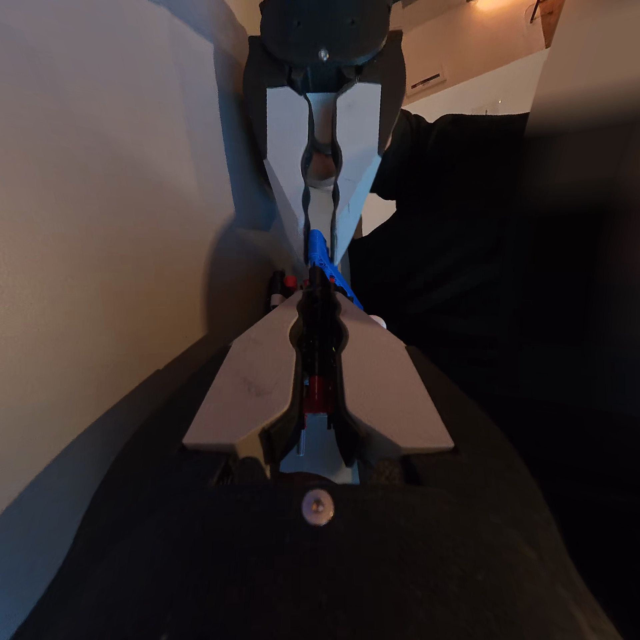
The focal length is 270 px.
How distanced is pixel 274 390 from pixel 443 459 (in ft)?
0.15

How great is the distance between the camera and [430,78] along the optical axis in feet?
13.47

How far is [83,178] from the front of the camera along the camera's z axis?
0.09 m

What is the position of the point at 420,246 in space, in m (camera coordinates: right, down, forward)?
(0.123, -0.090, 0.329)

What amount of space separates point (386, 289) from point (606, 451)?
24.2cm

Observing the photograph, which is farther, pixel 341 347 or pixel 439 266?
pixel 439 266

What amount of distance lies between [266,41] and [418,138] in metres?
0.27

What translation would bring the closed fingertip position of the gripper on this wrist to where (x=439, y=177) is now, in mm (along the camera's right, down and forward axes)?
(152, -166, 188)

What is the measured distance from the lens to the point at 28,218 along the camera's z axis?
0.08 m

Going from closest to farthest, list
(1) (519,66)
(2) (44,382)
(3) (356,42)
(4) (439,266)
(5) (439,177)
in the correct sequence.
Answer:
1. (2) (44,382)
2. (3) (356,42)
3. (4) (439,266)
4. (5) (439,177)
5. (1) (519,66)

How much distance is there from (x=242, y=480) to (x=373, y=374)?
0.150 feet

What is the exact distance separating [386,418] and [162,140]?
148mm

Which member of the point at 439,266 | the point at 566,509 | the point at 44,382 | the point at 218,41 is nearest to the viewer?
the point at 44,382

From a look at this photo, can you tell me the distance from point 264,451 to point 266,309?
0.12m

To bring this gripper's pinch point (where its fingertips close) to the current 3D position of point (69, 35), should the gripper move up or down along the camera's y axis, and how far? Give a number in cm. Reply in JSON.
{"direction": "up", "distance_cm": 8.2}

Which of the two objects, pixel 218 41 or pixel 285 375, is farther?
pixel 218 41

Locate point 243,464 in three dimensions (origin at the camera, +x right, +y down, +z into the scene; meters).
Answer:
(-0.017, 0.032, 0.060)

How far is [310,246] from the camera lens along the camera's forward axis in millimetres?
148

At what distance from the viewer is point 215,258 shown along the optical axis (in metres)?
0.14

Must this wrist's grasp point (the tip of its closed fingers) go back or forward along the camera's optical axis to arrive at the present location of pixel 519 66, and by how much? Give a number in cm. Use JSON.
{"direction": "forward", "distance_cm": 251.8}

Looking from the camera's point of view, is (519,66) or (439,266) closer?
(439,266)

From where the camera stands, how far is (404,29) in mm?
4113

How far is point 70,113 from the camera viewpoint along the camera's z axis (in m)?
0.09

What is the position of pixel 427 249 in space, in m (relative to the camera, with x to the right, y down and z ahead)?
(0.130, -0.085, 0.323)

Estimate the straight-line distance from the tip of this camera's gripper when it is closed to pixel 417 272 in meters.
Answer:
0.22

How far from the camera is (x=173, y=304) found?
11.5cm

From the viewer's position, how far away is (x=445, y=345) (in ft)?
0.98
